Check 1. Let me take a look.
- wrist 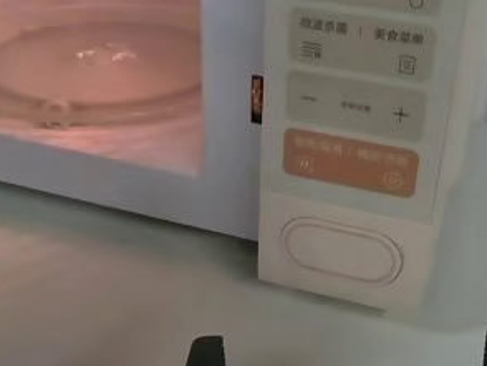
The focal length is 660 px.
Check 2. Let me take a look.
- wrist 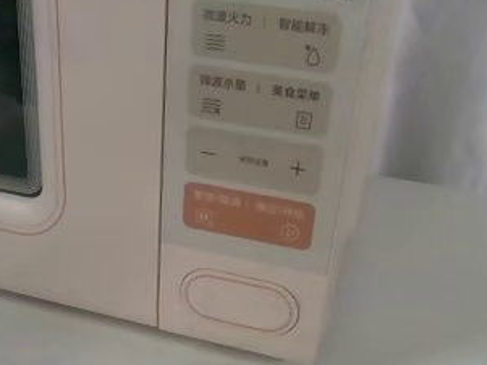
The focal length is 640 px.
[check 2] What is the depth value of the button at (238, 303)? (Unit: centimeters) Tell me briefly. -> Somewhere near 30.3 cm.
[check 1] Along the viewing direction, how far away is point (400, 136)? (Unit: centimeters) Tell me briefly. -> About 26.3 cm.
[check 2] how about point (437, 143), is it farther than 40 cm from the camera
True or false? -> true
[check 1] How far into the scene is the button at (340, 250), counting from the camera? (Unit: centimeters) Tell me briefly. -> It's 30.1 cm away.
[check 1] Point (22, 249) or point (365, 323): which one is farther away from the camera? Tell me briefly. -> I'd go with point (22, 249).
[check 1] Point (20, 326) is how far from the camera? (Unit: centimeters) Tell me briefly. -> Its depth is about 32.1 cm.
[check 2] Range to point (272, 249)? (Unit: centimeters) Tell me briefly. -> 28.5 cm or so.
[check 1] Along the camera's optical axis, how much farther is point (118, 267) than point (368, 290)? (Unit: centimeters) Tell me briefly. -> Depth difference is 5.2 cm.
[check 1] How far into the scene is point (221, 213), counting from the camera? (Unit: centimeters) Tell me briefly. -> Point (221, 213) sits about 32.8 cm away.
